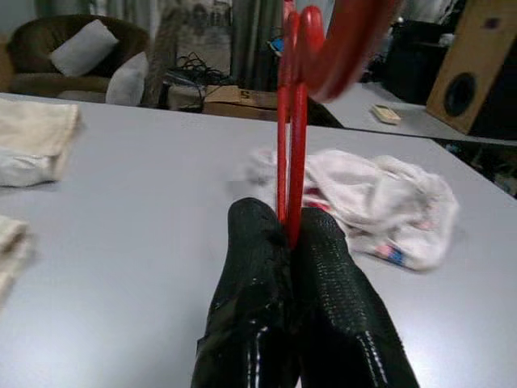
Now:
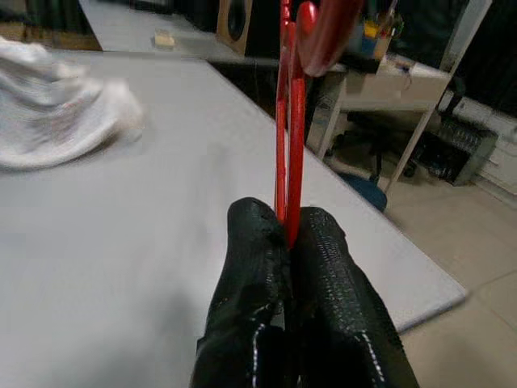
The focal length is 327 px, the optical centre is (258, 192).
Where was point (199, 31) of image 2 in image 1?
[406, 102]
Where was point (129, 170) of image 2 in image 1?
[467, 279]
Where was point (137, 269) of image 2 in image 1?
out of view
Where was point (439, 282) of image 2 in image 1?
out of view
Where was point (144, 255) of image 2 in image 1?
out of view
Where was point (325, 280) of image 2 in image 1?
on the gripper
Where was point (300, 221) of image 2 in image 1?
on the gripper
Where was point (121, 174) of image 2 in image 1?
[464, 283]
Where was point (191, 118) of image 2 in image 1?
[475, 216]
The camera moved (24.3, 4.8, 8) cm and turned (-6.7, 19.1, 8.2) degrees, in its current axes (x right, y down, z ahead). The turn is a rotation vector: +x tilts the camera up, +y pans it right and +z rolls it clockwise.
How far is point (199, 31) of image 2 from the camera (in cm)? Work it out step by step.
Same point in image 1: (406, 102)
Lens distortion: small
Without the rotation = (406, 102) rotated by (6.7, -19.1, -8.2) degrees = (276, 56)
Parallax in x = 276 - 199 = 77 px
Pixels from centre = 276 - 258 = 18 px
Depth = (focal length * move right - pixels from centre * move ahead) / parallax = (327 * 24.3 - 18 * 8) / 77 = (7946.1 - 144) / 77 = 7802.1 / 77 = 101.3 cm
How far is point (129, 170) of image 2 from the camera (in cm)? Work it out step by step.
Same point in image 1: (467, 279)
Lens distortion: small
Without the rotation = (467, 279) rotated by (6.7, -19.1, -8.2) degrees = (340, 211)
Parallax in x = 340 - 129 = 211 px
Pixels from centre = 340 - 258 = 82 px
Depth = (focal length * move right - pixels from centre * move ahead) / parallax = (327 * 24.3 - 82 * 8) / 211 = (7946.1 - 656) / 211 = 7290.1 / 211 = 34.6 cm
